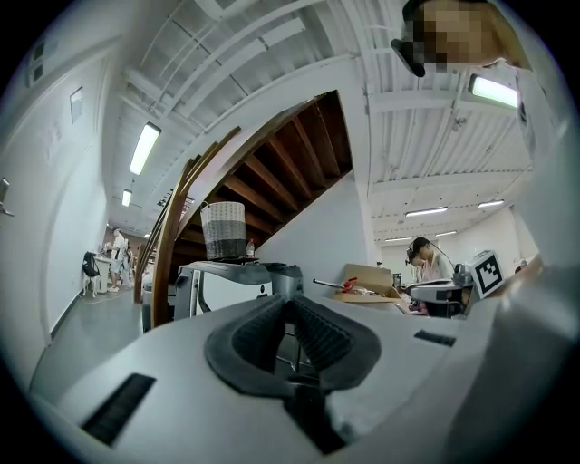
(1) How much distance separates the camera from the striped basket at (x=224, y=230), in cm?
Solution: ~94.5 centimeters
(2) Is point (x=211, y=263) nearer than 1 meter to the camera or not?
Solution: yes
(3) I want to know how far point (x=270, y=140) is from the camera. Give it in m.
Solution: ~1.053 meters
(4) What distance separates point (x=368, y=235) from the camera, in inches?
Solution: ~71.2 inches
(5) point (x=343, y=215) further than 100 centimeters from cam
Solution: yes
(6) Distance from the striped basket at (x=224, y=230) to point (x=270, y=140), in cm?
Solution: ~85.3 centimeters
